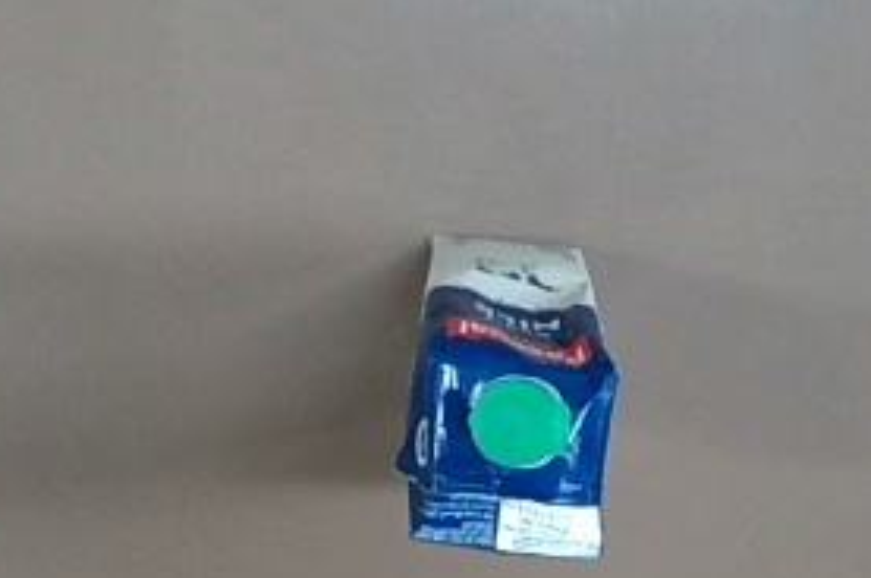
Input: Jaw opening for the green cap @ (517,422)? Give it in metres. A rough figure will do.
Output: 0.04 metres
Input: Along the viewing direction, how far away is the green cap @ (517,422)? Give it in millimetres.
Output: 426 millimetres
